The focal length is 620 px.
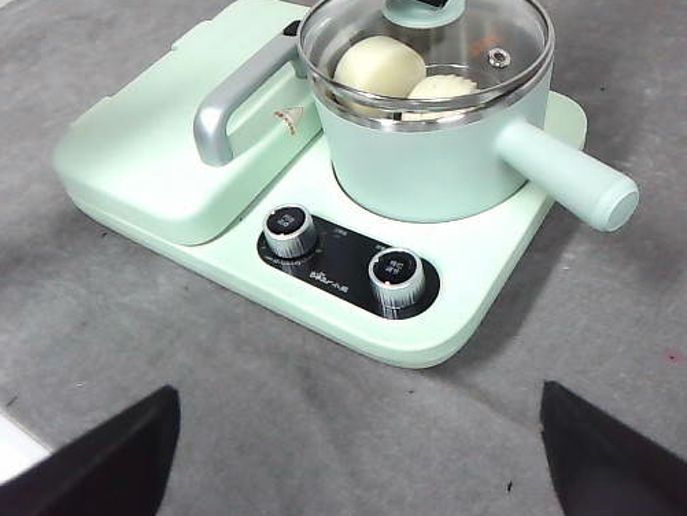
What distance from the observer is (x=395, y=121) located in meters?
0.352

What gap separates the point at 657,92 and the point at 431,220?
274mm

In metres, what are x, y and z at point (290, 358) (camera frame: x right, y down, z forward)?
(-0.037, 0.070, 0.427)

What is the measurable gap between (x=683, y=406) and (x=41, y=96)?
68.7 centimetres

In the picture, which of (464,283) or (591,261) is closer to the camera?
(464,283)

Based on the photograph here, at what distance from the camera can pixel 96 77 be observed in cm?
70.7

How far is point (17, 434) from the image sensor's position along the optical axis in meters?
0.427

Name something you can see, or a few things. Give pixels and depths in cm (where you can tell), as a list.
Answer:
- steamer (417, 161): 36.8 cm
- glass lid (498, 25)

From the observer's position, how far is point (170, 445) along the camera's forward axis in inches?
4.70

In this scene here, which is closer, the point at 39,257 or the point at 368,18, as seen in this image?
the point at 368,18

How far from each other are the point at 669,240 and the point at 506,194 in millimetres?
130

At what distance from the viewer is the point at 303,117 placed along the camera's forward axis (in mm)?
468

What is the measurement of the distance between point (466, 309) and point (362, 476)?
4.60 inches

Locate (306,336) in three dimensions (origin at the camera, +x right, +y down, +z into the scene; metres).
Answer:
(-0.026, 0.056, 0.436)

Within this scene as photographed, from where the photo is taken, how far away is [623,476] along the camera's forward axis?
0.088 metres

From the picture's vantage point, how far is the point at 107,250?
525 mm

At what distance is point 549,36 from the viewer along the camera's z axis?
0.363 meters

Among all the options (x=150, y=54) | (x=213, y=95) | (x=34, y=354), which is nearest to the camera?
(x=213, y=95)
